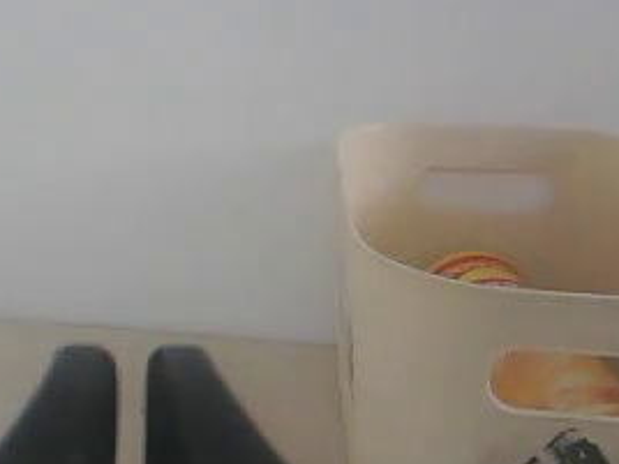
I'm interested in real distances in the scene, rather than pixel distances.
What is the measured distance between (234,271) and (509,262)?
165 mm

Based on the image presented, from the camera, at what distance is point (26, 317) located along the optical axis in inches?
28.91

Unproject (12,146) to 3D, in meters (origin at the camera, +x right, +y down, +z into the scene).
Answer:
(-0.184, -0.053, 0.690)

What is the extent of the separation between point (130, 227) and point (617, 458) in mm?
345

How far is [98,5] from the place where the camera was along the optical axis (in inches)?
25.81

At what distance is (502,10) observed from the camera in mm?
655

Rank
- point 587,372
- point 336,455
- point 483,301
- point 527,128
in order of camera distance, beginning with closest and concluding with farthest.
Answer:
1. point 483,301
2. point 587,372
3. point 336,455
4. point 527,128

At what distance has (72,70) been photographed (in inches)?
26.41

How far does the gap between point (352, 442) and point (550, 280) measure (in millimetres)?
210

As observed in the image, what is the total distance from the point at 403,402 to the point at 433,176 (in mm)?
237

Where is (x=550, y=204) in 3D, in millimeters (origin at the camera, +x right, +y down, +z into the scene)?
(138, -17, 688)

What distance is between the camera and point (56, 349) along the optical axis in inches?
27.26

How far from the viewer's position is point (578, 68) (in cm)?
66.8

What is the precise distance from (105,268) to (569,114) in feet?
0.968

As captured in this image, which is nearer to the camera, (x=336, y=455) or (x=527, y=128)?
(x=336, y=455)

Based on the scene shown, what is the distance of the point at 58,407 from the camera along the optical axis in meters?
0.098

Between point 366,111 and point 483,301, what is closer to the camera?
point 483,301

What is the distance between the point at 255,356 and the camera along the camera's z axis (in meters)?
0.706

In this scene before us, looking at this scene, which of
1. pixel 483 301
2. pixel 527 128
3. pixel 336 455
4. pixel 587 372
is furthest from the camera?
pixel 527 128

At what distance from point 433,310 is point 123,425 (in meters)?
0.338

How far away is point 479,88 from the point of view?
0.673 meters

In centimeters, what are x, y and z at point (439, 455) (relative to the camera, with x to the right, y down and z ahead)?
(5.1, 8.9, 47.4)
